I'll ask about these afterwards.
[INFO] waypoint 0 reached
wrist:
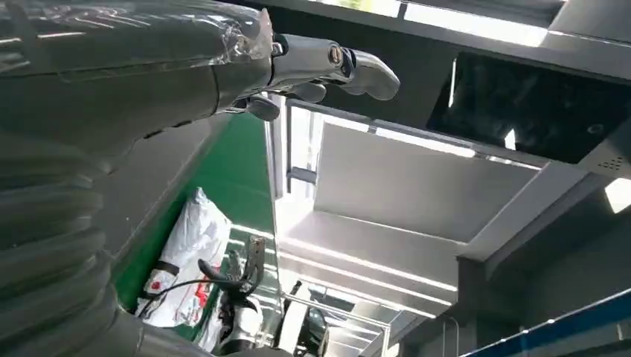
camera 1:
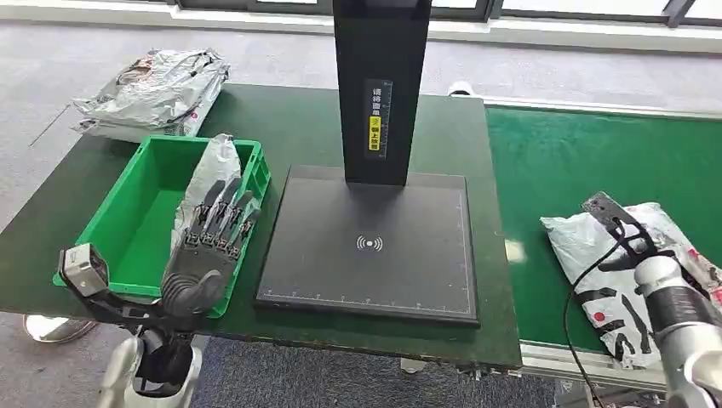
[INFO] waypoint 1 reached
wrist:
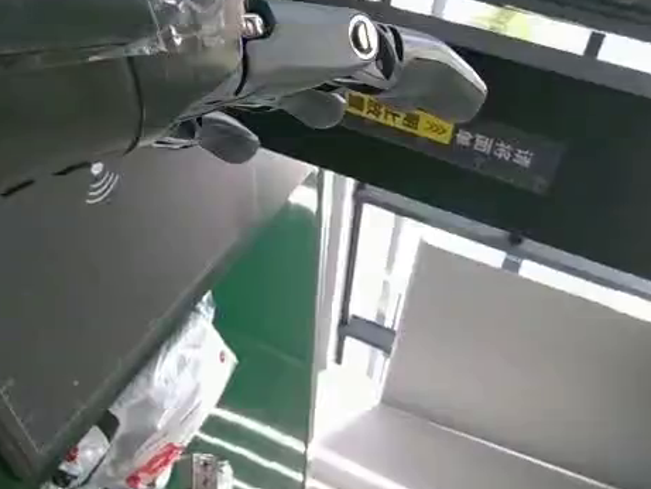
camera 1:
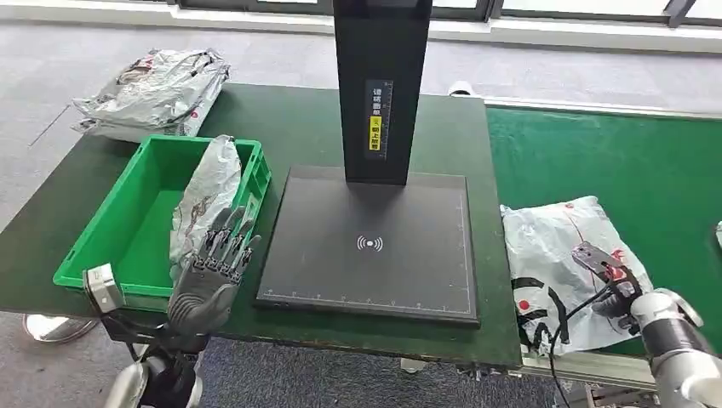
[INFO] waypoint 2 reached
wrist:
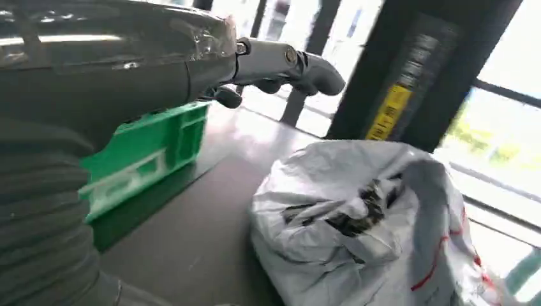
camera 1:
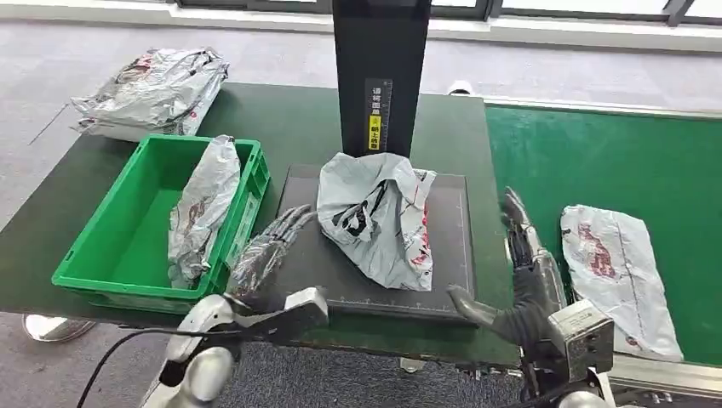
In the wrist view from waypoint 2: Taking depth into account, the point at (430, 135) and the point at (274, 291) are 262 mm apart.
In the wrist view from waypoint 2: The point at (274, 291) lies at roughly 265 mm from the camera.
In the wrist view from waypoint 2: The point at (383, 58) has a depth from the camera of 333 mm.
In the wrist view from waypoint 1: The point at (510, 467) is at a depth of 3478 mm.
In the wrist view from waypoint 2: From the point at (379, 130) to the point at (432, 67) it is 94 mm.
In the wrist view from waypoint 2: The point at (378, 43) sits 330 mm from the camera.
